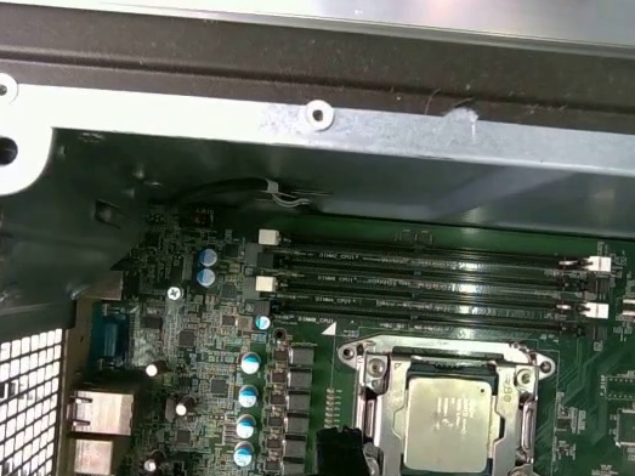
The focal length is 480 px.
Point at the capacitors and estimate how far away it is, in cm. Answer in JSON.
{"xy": [250, 398], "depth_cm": 21.4}
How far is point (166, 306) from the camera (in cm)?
22.2
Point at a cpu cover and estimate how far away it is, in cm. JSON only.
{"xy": [440, 353], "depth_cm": 22.2}
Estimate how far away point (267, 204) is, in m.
0.212
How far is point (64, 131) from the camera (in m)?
0.078
